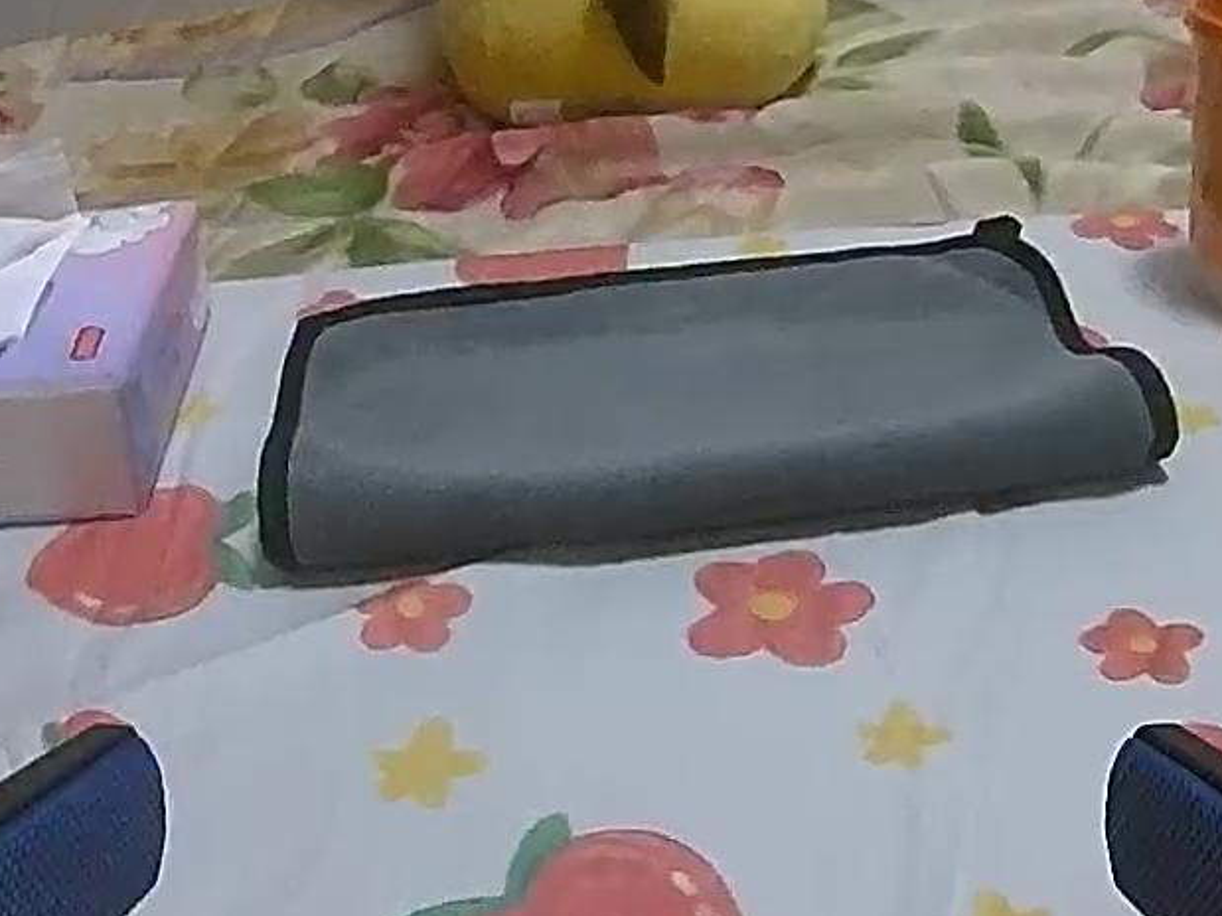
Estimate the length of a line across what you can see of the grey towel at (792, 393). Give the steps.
Actual size ≈ 29.6 cm
Edges: (259, 460), (1138, 350)
Size in pixels = sqrt((1138 - 259)^2 + (460 - 350)^2) = 886 px
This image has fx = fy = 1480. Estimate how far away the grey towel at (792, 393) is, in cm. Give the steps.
Depth = focal length * actual size / size in pixels = 1480 * 29.6 / 886 = 49.4 cm
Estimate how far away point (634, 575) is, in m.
0.445
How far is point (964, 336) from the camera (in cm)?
54.6
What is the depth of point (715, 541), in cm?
46.1
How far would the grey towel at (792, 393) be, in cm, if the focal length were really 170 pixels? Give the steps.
Depth = focal length * actual size / size in pixels = 170 * 29.6 / 886 = 5.7 cm
